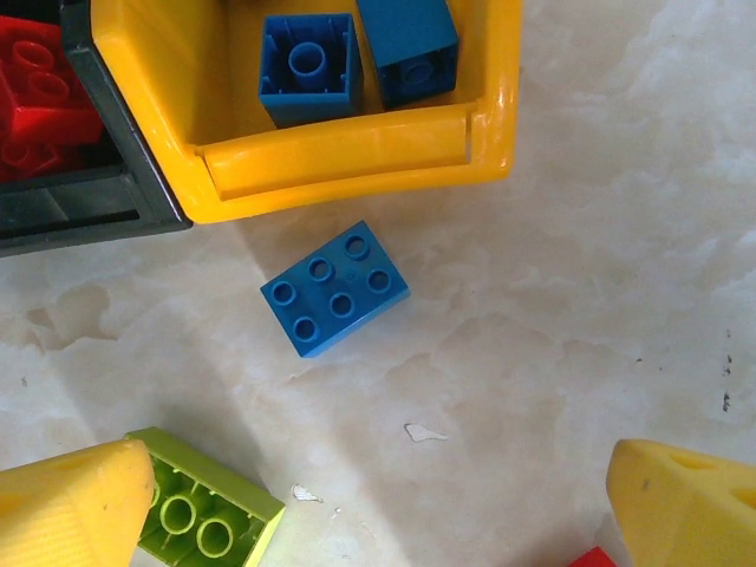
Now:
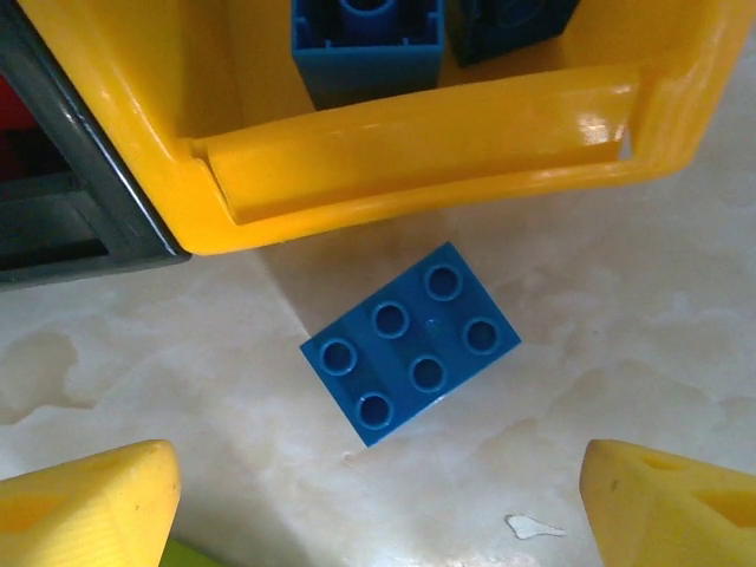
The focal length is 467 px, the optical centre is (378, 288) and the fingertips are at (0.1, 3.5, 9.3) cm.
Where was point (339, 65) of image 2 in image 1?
[287, 104]
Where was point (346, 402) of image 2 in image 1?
[287, 324]
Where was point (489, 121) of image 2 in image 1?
[377, 138]
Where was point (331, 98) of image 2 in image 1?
[286, 123]
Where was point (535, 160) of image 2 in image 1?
[412, 164]
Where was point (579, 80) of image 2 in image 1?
[430, 115]
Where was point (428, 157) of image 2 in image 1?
[342, 160]
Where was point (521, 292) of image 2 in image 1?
[422, 263]
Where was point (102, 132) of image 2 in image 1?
[144, 140]
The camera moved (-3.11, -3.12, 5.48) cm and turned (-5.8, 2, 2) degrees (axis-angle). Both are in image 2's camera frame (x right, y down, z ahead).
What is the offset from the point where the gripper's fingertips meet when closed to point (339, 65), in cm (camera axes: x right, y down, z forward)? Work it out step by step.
Match in image 1: (287, 104)
Lens distortion: small
With the camera's turn undone = (287, 104) rotated by (5.8, -2, -2) degrees = (258, 49)
Shift in x = 258 − 339 = -81 px
Pixels from centre = 258 − 378 = -120 px
Depth = (focal length × move right − pixels from centre × move ahead) ÷ shift = (467 × (-3.11) − (-120) × 5.48) ÷ (-81) = (-1452.37 − (-657.6)) ÷ (-81) = -794.77 ÷ (-81) = 9.8 cm
Right of the camera = (x − centre x) × depth ÷ focal length = (339 − 378) × 9.8 ÷ 467 = -0.8 cm
Down from the camera = (y − centre y) × depth ÷ focal length = (65 − 288) × 9.8 ÷ 467 = -4.7 cm
From the fingertips = (right, down, depth) − fingertips = (-0.8, -4.7, 9.8) − (0.1, 3.5, 9.3) = (-0.9, -8.2, 0.5) cm
Between the fingers? no
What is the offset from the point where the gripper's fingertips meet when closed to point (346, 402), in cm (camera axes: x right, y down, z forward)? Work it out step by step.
Match in image 1: (287, 324)
Lens distortion: small
With the camera's turn undone = (287, 324) rotated by (5.8, -2, -2) degrees = (271, 280)
Shift in y = 280 − 402 = -122 px
Pixels from centre = 280 − 288 = -8 px
Depth = (focal length × move down − pixels from centre × move ahead) ÷ shift = (467 × (-3.12) − (-8) × 5.48) ÷ (-122) = (-1457.04 − (-43.84)) ÷ (-122) = -1413.2 ÷ (-122) = 11.6 cm
Right of the camera = (x − centre x) × depth ÷ focal length = (346 − 378) × 11.6 ÷ 467 = -0.8 cm
Down from the camera = (y − centre y) × depth ÷ focal length = (402 − 288) × 11.6 ÷ 467 = 2.8 cm
From the fingertips = (right, down, depth) − fingertips = (-0.8, 2.8, 11.6) − (0.1, 3.5, 9.3) = (-0.9, -0.7, 2.3) cm
Between the fingers? no
